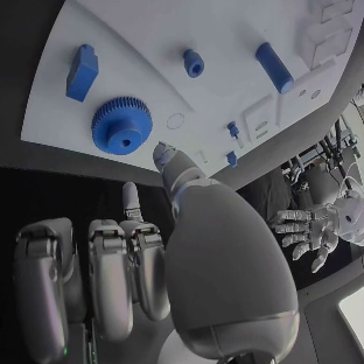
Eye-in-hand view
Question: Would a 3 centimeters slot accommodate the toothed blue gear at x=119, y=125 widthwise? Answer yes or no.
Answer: No.

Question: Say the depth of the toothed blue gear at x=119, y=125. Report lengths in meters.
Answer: Around 0.125 meters.

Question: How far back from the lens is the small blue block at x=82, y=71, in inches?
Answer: Around 2.6 inches.

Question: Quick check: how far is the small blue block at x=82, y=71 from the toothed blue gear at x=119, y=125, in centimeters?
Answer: Around 5.9 centimeters.

